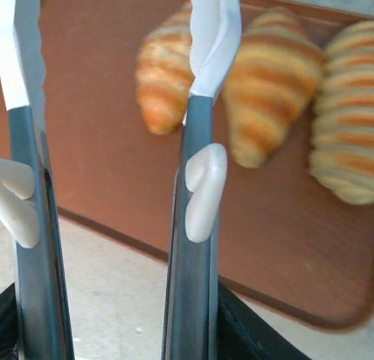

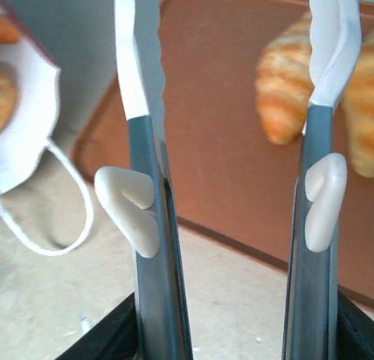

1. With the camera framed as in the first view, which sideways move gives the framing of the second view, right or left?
Left
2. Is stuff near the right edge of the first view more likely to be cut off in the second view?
Yes
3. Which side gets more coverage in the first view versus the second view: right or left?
Right
